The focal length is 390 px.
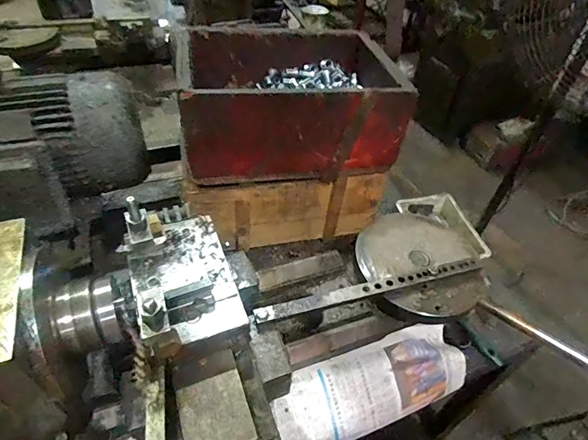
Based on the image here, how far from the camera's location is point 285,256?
751mm

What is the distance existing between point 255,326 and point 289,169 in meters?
0.269

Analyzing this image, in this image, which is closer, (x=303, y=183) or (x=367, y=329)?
(x=367, y=329)

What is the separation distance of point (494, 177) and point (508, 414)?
1460mm

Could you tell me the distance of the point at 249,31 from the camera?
69.7 centimetres

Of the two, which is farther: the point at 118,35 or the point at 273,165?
the point at 118,35

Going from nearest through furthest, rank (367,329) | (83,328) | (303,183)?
(83,328) → (367,329) → (303,183)

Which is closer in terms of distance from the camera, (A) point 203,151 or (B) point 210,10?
(A) point 203,151

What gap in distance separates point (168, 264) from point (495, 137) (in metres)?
2.240

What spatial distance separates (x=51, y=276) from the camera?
58.6 centimetres

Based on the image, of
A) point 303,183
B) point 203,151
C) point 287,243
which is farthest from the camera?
point 287,243

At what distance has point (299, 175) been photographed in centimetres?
65.5

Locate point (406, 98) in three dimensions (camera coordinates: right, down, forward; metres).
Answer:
(0.169, -0.182, 0.591)

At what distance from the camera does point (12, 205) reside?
53.7cm

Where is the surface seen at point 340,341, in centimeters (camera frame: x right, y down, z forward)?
(6.1, 15.9, 51.4)

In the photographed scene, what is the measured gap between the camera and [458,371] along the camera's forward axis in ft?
1.969

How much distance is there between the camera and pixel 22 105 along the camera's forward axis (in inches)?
22.27

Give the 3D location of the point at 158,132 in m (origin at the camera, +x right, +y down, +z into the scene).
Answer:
(-0.370, -0.240, 1.078)

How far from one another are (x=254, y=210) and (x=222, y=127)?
17.0 centimetres

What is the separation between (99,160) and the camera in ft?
1.982

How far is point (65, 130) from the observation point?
1.876ft

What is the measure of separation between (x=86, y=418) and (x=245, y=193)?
37.4 centimetres

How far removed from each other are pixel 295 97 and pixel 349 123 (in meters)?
0.097
